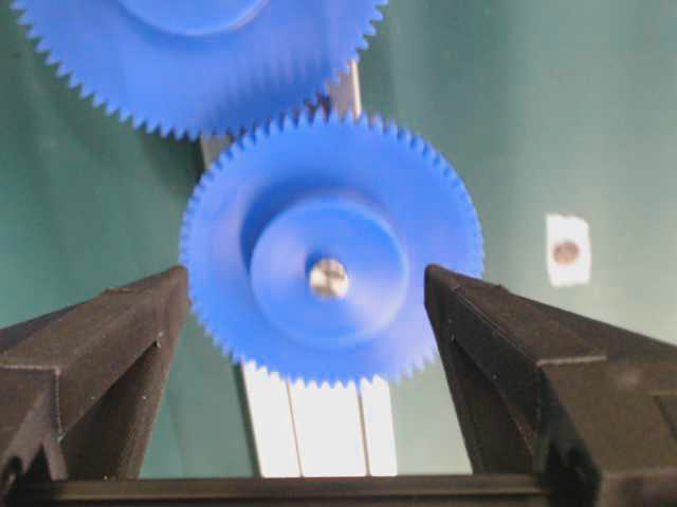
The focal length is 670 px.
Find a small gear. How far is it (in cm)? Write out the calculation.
Pixel: (330, 262)
Opposite edges: (181, 254), (481, 243)
Size in the image = √((481 − 181)² + (254 − 243)²) = 300 px
Real size ≈ 10.1 cm
Depth = focal length × real size ÷ size in the image = 670 × 10.1 ÷ 300 = 22.6 cm
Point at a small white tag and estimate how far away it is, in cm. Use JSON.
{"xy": [567, 250], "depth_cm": 29.5}
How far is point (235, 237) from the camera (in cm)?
22.4
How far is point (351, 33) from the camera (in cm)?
21.6
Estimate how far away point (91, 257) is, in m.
0.30
